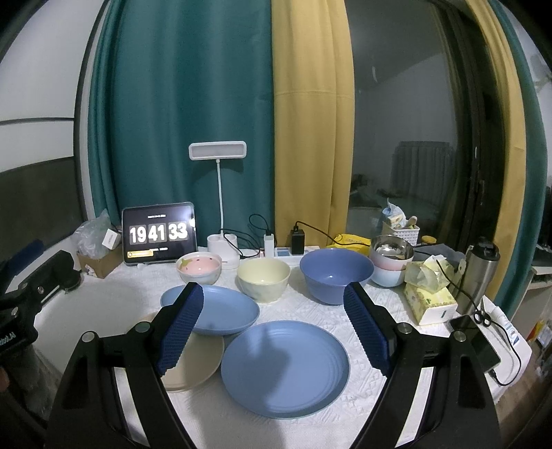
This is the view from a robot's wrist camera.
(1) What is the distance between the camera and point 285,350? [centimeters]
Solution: 31.3
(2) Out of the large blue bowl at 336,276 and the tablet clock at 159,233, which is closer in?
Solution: large blue bowl
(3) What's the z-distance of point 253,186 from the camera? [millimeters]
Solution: 648
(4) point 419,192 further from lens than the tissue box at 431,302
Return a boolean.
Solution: true
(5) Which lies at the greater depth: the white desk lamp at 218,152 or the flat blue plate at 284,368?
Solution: white desk lamp
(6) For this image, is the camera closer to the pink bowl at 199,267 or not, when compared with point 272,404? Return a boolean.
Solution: false
